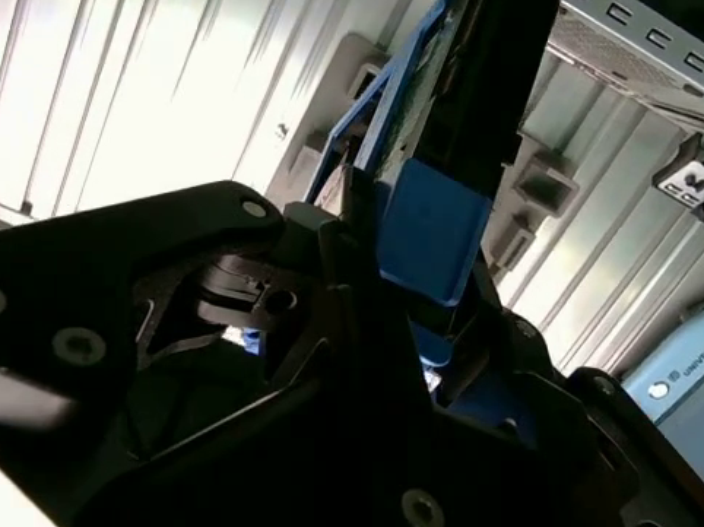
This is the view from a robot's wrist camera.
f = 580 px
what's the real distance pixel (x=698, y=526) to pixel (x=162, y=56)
0.428 m
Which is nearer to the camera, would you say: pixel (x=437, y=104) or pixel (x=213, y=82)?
pixel (x=437, y=104)
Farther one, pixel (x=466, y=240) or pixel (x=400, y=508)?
pixel (x=466, y=240)
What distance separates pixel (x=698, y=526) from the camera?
0.094 m
